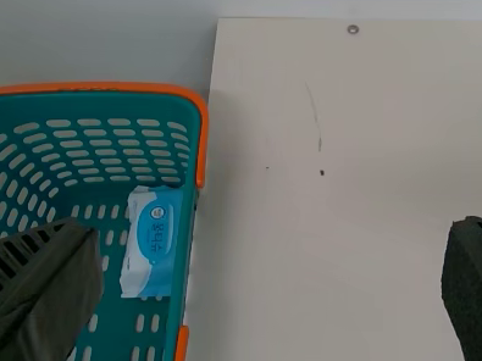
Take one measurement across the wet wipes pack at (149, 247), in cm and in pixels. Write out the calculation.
True size ≈ 13.3 cm
Opposite edges: (145, 296), (156, 188)
Size in the image = sqrt((156 - 145)^2 + (296 - 188)^2) = 109 px
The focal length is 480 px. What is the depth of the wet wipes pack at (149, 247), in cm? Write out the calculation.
Distance from the camera = focal length * true size / size in the image = 480 * 13.3 / 109 = 58.6 cm
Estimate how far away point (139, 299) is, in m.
0.572
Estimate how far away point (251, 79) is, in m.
0.561
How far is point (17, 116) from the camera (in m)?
0.505
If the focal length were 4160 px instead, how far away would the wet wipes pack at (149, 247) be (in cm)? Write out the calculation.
Distance from the camera = focal length * true size / size in the image = 4160 * 13.3 / 109 = 507.6 cm
